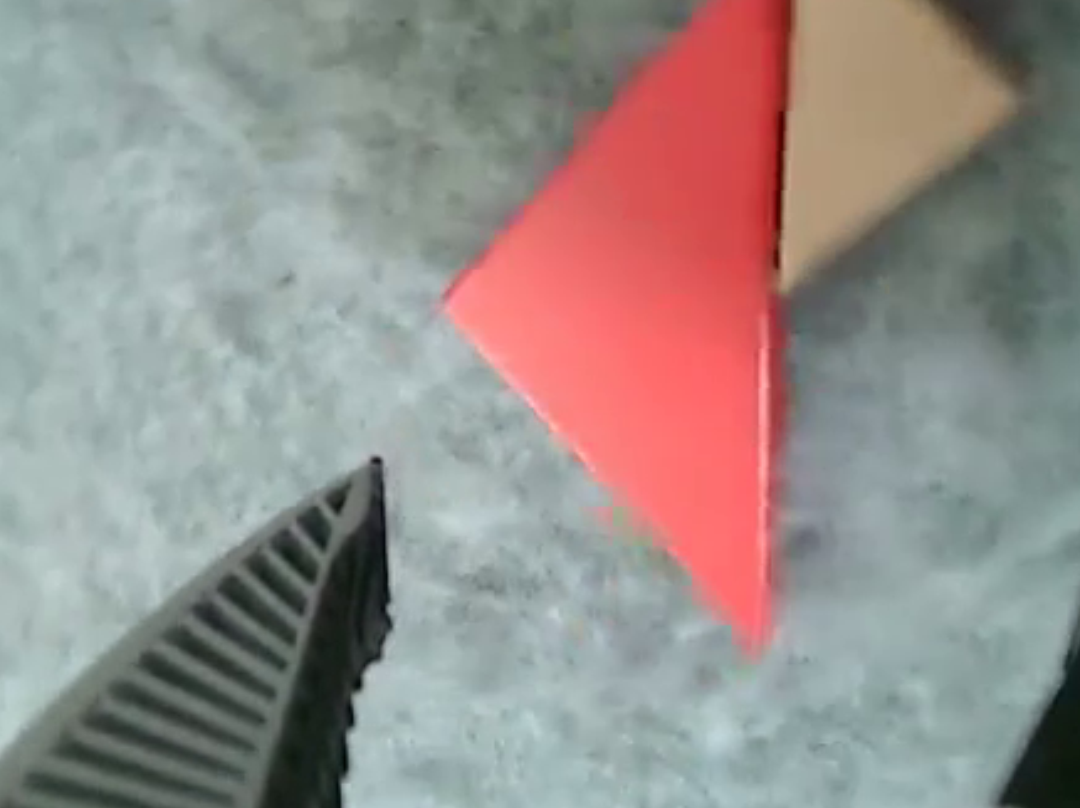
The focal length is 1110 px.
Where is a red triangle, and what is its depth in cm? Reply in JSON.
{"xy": [658, 337], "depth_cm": 15.3}
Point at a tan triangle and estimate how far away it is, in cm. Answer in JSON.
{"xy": [881, 90], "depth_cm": 12.6}
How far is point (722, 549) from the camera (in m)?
0.159
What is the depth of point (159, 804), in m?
0.081
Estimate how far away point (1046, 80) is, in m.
0.125
